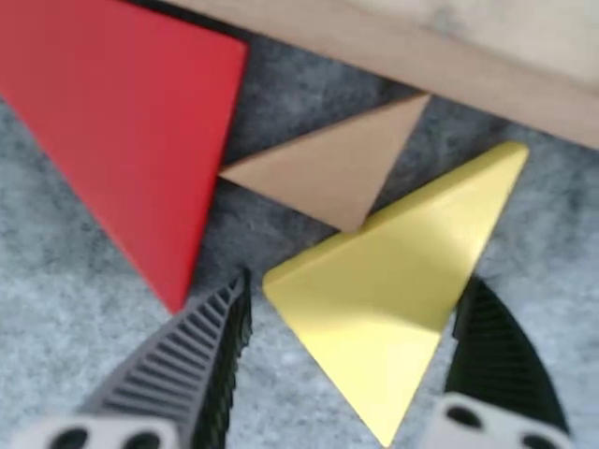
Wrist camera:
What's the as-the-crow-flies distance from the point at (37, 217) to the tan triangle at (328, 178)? approx. 3.1in
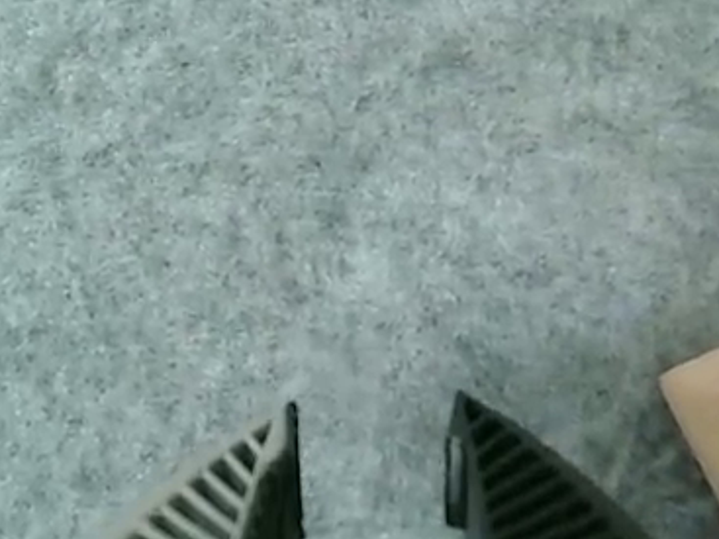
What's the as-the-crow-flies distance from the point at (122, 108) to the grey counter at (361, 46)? approx. 2.3in
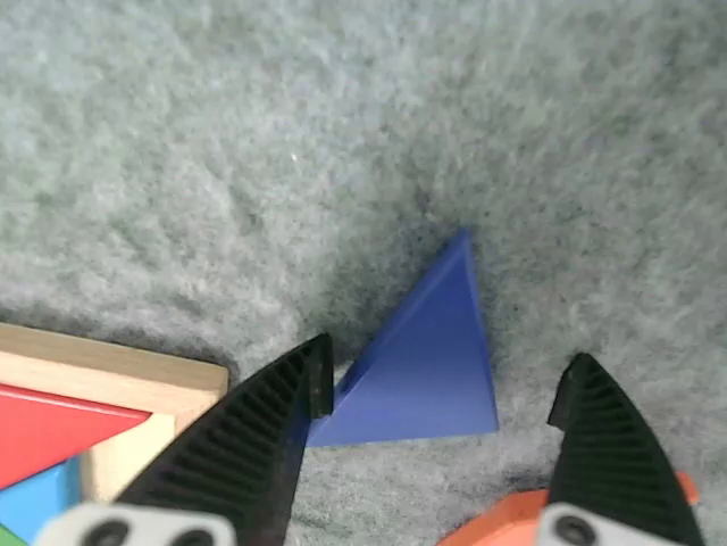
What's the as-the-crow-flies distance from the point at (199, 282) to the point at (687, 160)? approx. 3.9in
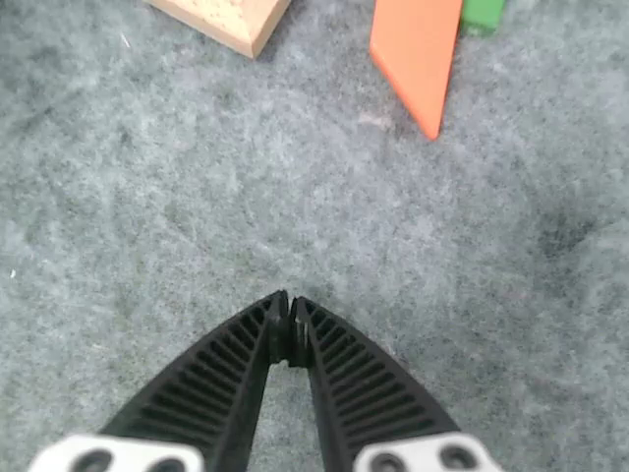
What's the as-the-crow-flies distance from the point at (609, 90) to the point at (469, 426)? approx. 5.2in
